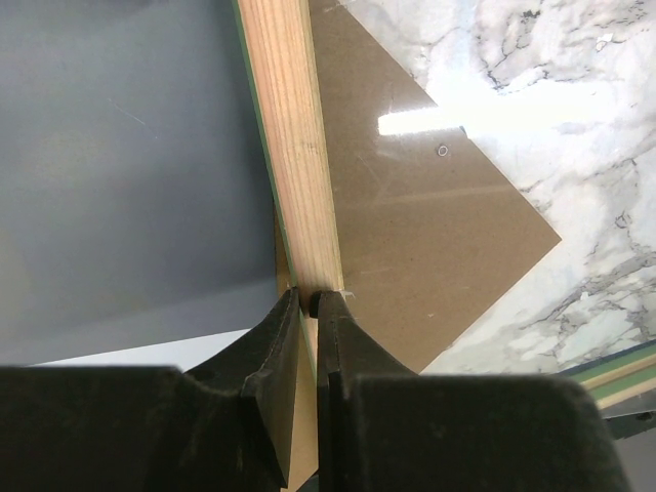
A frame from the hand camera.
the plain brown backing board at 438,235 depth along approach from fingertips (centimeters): 4.0
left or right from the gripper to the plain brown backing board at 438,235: right
